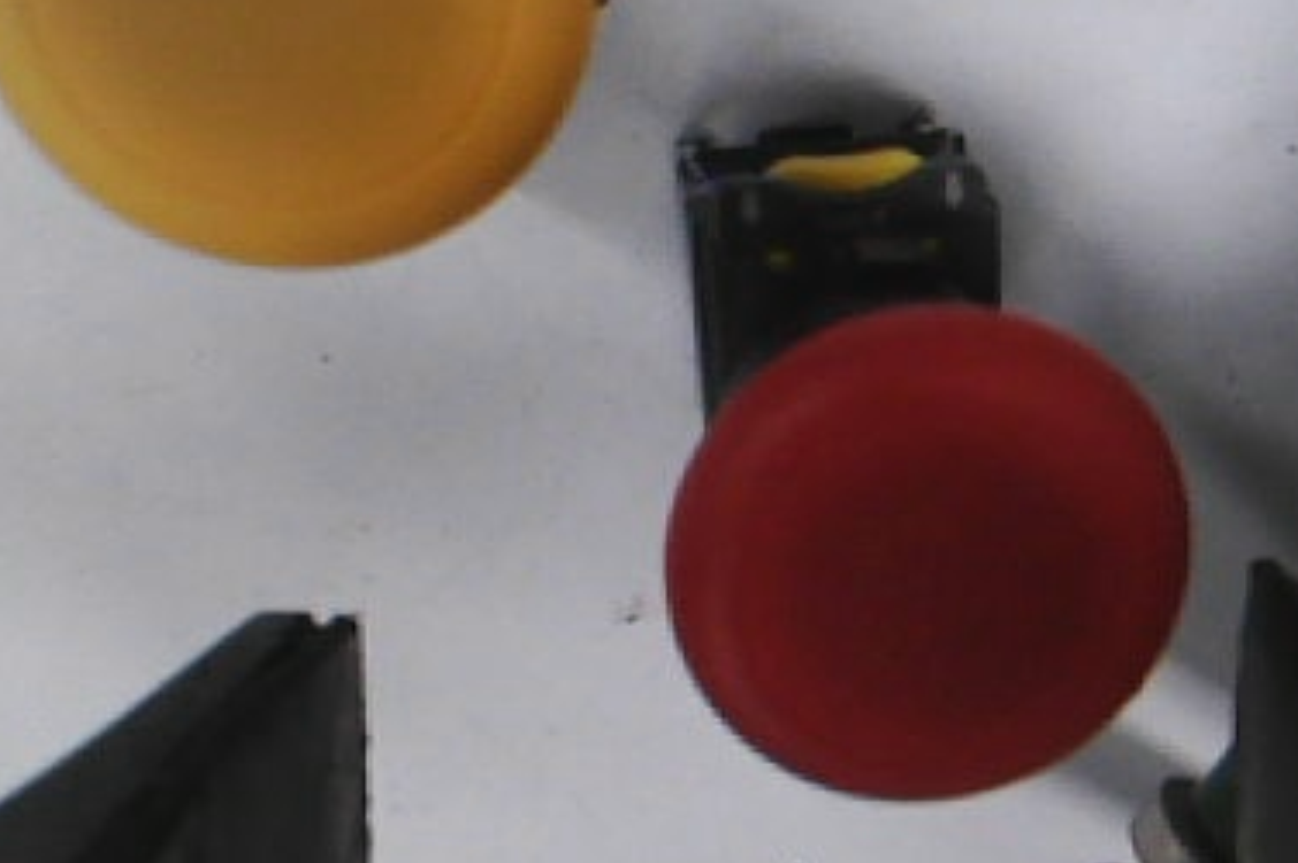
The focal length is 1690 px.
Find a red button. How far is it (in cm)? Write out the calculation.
Location: (930, 516)
Edge pixels: (667, 552), (1185, 552)
Apparent span = 1185 - 667 = 518 px
Actual span: about 3.8 cm
Depth = focal length * actual span / apparent span = 1690 * 3.8 / 518 = 12.4 cm
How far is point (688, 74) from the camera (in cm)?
18.4
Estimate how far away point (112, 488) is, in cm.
19.3
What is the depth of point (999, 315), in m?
0.120
